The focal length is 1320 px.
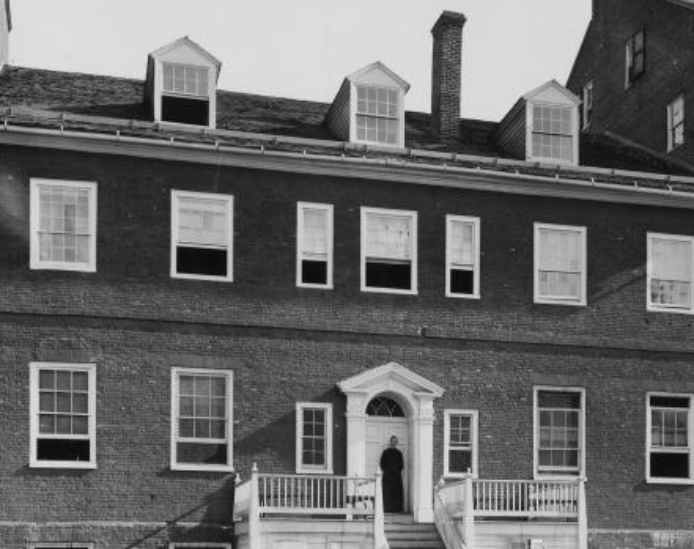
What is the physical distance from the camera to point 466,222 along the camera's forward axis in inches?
1073

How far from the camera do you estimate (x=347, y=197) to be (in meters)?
26.6

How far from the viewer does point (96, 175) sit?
25298 millimetres

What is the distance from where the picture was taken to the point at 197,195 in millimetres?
25774

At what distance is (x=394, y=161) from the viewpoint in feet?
87.3

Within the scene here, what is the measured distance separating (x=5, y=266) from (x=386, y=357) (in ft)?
24.7

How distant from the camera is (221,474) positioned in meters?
25.0

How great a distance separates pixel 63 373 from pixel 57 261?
6.87 feet

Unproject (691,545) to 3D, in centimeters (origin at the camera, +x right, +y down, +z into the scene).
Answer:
(721, 565, 2707)

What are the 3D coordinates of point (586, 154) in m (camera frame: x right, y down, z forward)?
(5.55, -2.77, 30.55)

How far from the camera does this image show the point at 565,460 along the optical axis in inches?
1060

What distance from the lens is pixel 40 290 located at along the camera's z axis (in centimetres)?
2462

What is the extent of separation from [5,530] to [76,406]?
2.58m

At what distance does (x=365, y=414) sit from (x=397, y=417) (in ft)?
2.26

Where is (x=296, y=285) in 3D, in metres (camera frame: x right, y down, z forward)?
(-0.99, 0.22, 26.06)

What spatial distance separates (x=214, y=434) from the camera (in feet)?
83.0

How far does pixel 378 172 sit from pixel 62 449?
324 inches

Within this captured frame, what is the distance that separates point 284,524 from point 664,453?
9077 millimetres
